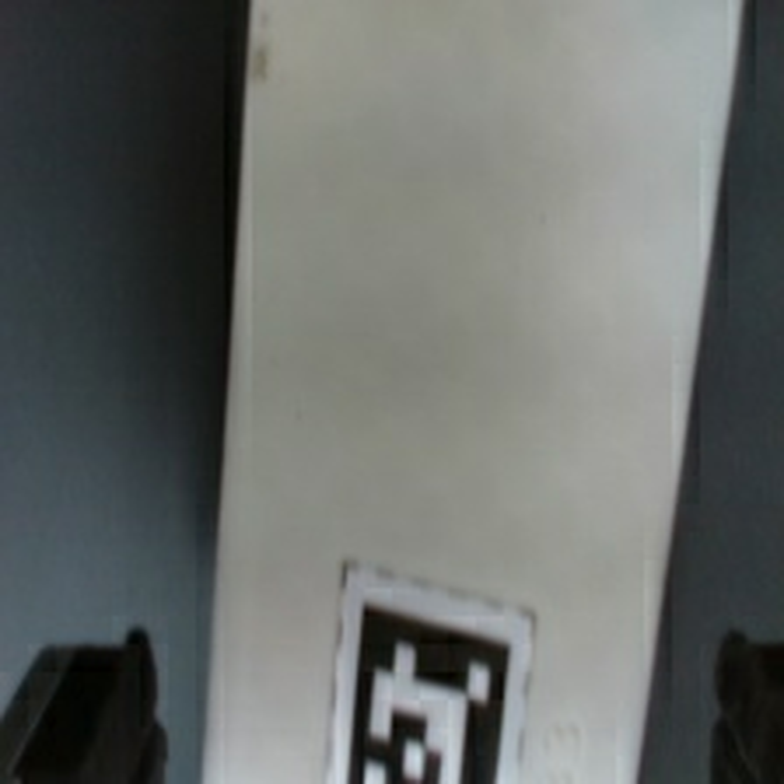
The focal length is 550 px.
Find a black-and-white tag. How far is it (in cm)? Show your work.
Pixel: (432, 680)
Edges: (336, 674), (524, 691)
Apparent span = √((524 - 336)² + (691 - 674)²) = 189 px
True span ≈ 2.6 cm
Distance = focal length · true span / apparent span = 550 · 2.6 / 189 = 7.6 cm
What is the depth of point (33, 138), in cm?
9.6
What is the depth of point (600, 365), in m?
0.074
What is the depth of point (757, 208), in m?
0.100
